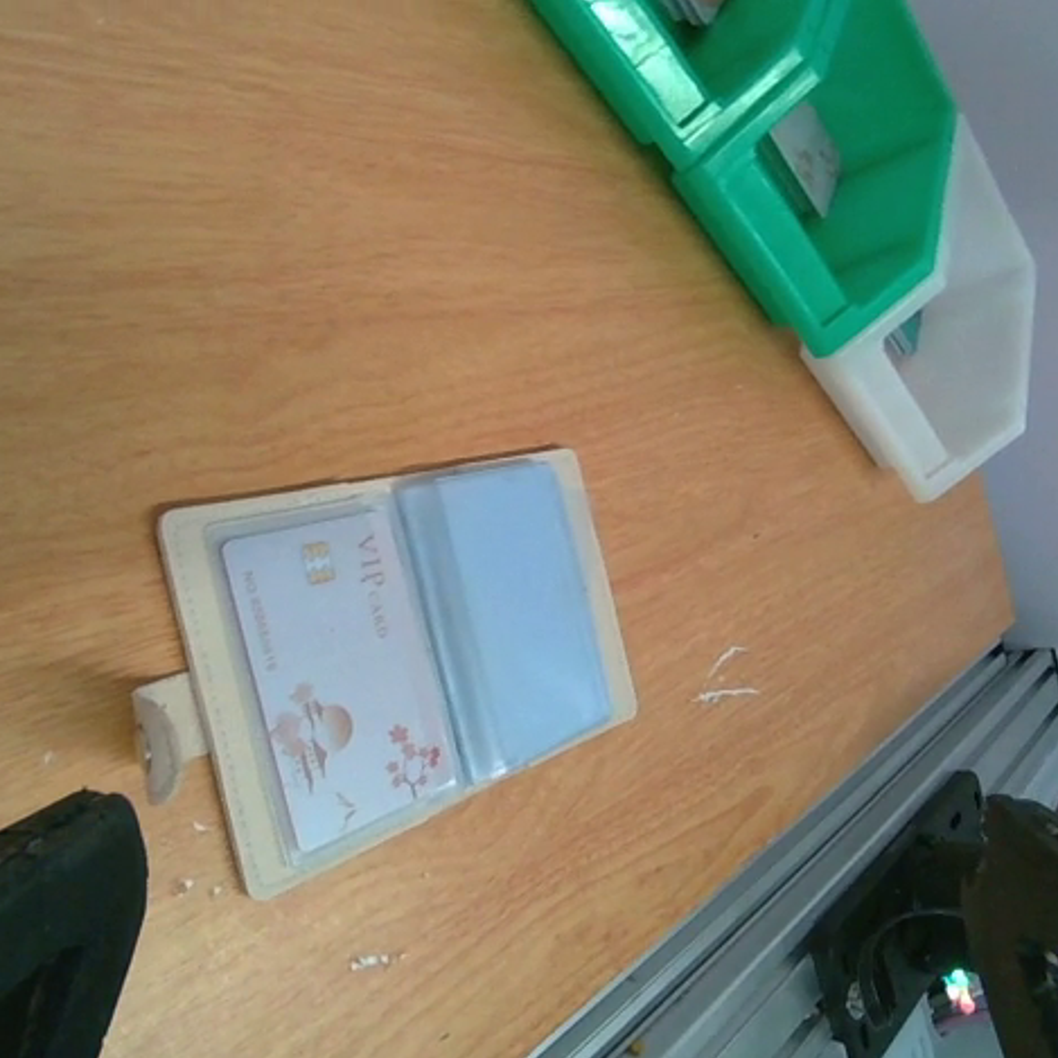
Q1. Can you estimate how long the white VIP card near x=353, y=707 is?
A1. About 85 mm.

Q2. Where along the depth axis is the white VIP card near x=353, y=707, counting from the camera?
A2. About 250 mm.

